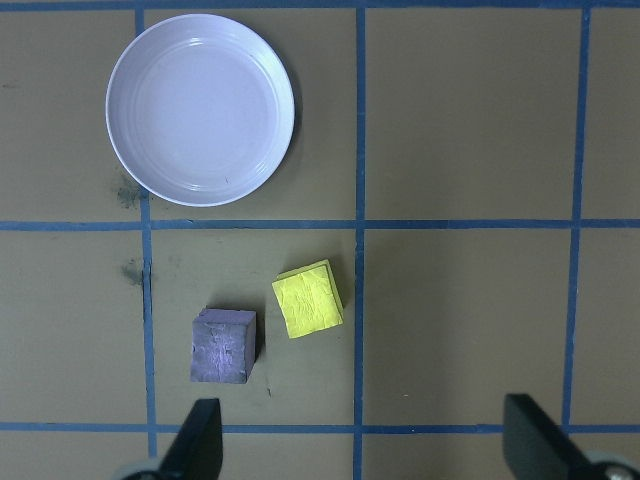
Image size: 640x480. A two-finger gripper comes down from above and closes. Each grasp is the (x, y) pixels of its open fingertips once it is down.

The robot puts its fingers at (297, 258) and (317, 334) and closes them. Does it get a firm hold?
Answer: Yes

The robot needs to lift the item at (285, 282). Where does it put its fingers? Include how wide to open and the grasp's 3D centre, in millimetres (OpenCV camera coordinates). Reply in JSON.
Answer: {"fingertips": [[274, 306], [343, 285]], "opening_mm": 77, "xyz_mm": [-18, 63, 495]}

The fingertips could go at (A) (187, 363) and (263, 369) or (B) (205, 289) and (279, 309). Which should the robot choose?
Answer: A

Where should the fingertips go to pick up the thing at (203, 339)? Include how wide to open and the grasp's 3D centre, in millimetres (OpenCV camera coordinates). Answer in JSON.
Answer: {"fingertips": [[190, 341], [262, 343]], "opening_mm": 78, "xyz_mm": [-108, 114, 501]}

